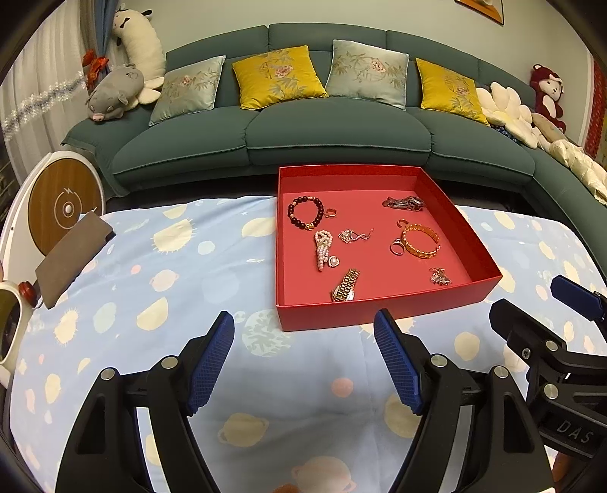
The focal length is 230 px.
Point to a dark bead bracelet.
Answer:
(305, 213)

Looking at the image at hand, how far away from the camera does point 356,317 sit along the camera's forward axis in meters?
0.204

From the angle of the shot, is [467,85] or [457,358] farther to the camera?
[467,85]

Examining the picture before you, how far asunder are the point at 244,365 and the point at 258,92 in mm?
1130

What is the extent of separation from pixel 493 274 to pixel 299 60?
1259 mm

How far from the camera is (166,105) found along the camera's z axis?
2.984 feet

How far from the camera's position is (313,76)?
932 millimetres

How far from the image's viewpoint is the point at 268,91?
2.955ft

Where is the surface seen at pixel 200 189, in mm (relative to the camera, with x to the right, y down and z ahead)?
(-572, -357, 1159)

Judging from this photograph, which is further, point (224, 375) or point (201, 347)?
point (224, 375)

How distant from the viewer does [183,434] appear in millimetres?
42

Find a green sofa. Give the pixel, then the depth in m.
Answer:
(334, 129), 0.743 m

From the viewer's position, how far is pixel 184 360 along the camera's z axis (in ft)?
0.239

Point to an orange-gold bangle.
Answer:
(421, 241)

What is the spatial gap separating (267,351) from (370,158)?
78.5 cm

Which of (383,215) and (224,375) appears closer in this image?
(224,375)

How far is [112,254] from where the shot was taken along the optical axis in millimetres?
290

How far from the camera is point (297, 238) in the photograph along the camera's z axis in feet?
0.993

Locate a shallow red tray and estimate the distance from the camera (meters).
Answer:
[318,314], 0.194 meters

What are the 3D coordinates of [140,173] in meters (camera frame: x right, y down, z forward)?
(-0.728, -0.362, 0.808)

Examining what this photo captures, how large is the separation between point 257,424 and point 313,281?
0.158m

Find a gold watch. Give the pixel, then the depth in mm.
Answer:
[346,285], 235 mm

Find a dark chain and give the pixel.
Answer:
(404,203)
